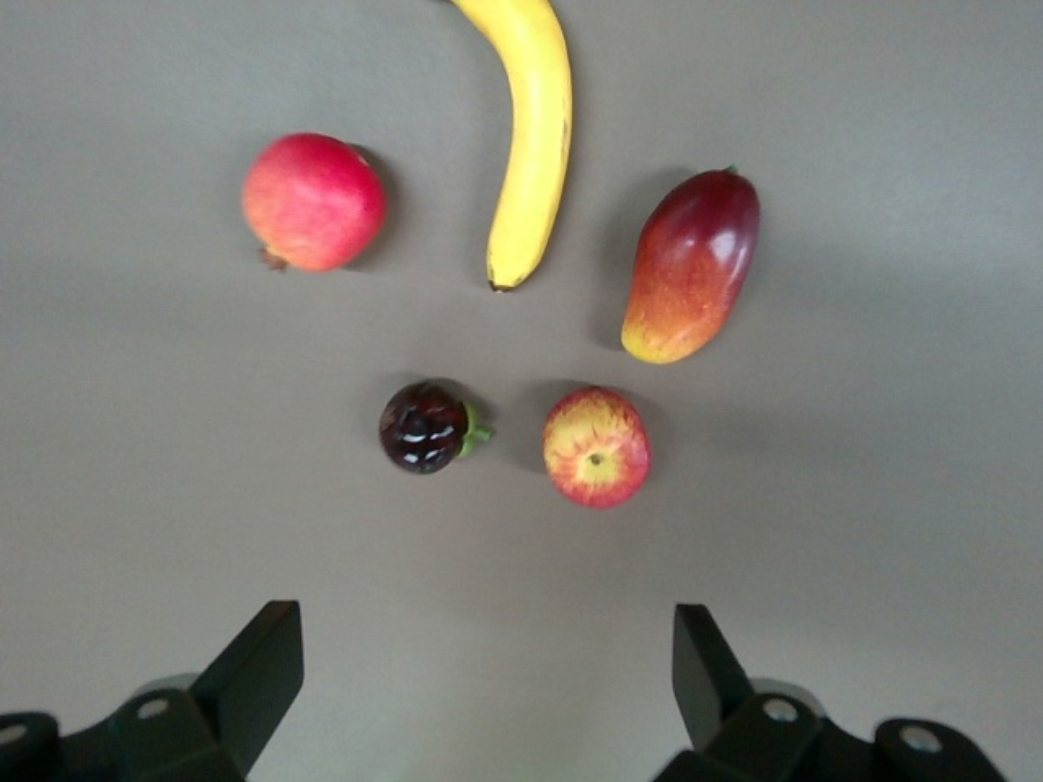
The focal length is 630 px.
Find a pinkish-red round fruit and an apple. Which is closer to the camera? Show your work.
Pinkish-red round fruit: pixel (313, 194), depth ≈ 35.0 cm
Apple: pixel (595, 439), depth ≈ 39.3 cm
Depths: 35.0 < 39.3
Closer to the camera: pinkish-red round fruit
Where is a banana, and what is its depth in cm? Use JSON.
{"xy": [523, 31], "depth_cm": 34.4}
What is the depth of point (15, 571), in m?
0.533
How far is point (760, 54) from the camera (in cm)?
37.0
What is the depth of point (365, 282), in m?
0.432
